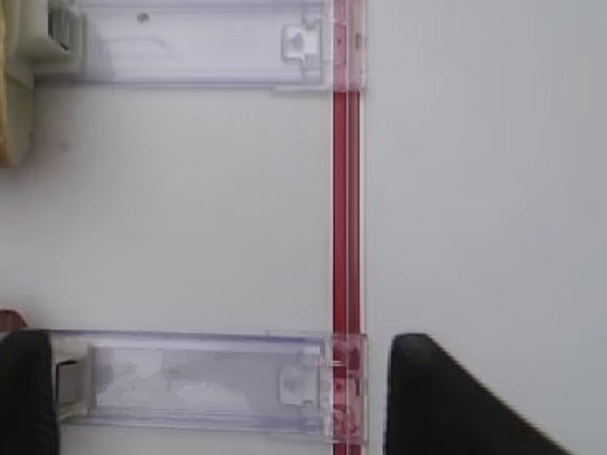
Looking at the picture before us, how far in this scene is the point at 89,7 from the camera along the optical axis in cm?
30.8

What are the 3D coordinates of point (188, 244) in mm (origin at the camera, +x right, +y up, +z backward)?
(-43, -7, -304)

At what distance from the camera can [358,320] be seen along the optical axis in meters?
0.304

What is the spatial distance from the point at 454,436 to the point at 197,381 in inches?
8.72

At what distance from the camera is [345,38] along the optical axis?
30.9cm

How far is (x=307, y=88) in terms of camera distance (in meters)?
0.308

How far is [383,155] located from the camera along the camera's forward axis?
0.307m

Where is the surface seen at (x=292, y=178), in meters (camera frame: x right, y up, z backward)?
(-0.004, 0.018, -0.306)

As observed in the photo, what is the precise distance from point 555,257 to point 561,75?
0.068 metres

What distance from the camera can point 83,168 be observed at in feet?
1.000

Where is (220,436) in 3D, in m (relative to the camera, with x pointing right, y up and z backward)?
(-0.031, -0.077, -0.301)

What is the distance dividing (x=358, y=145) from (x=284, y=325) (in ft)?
0.240

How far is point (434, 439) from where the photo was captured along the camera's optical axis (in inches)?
3.53

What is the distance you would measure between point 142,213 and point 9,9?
0.313ft

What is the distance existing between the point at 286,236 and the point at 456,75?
89 millimetres

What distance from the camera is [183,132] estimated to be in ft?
1.005

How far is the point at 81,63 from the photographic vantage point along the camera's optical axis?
0.996ft

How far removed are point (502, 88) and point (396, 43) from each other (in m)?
0.043
